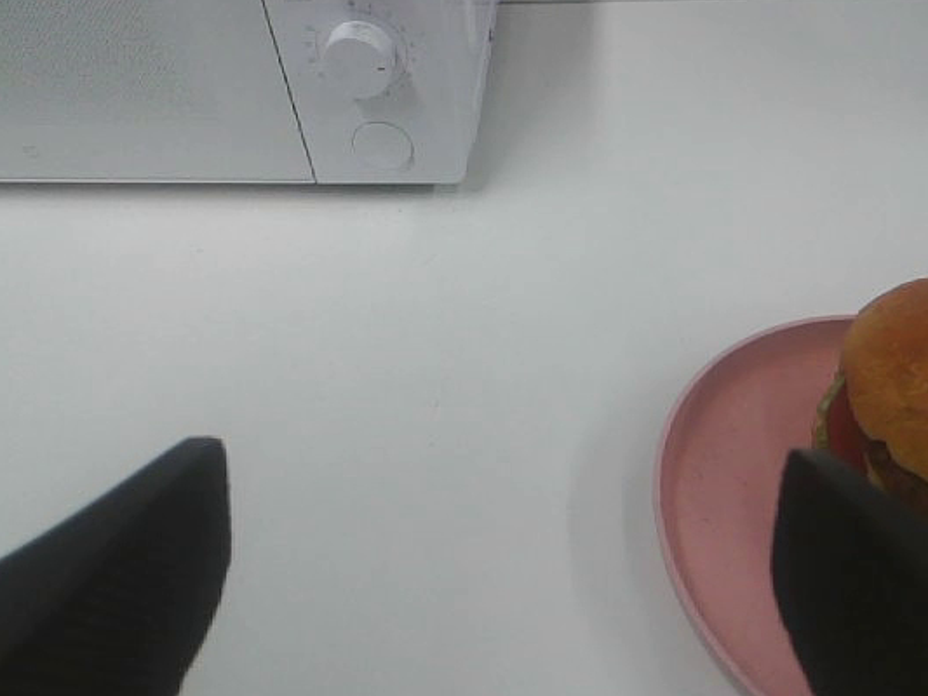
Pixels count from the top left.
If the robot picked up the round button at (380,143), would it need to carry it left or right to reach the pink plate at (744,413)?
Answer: right
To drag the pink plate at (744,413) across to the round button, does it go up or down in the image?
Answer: up
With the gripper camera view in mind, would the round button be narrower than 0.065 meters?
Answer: yes
